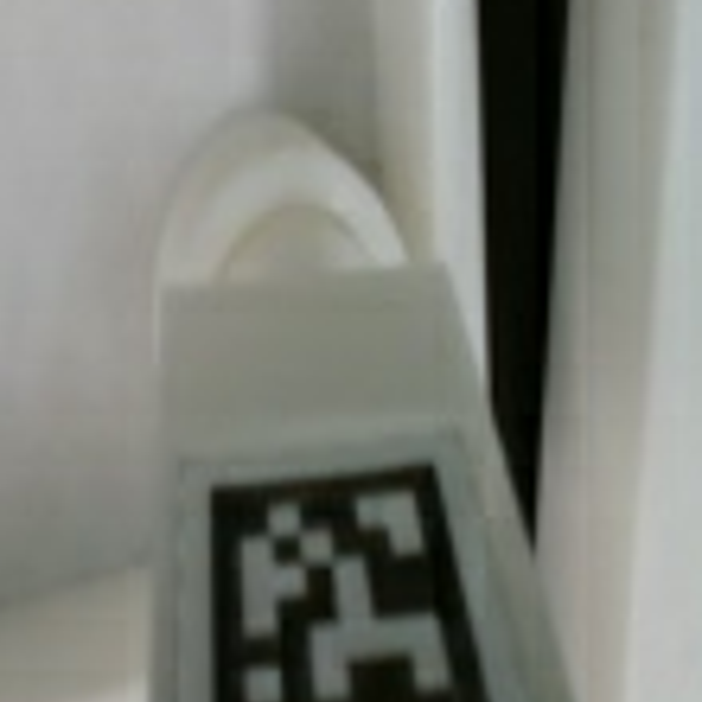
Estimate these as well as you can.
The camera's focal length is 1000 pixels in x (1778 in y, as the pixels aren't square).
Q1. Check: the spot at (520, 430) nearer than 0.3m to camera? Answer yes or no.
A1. Yes

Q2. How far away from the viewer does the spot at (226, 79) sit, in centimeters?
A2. 14.6cm

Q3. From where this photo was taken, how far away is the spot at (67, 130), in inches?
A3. 5.6in

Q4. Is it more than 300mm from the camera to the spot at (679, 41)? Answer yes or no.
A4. No

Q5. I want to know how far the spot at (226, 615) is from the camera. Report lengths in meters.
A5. 0.075m

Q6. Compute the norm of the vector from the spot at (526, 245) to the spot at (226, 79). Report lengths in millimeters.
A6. 50mm

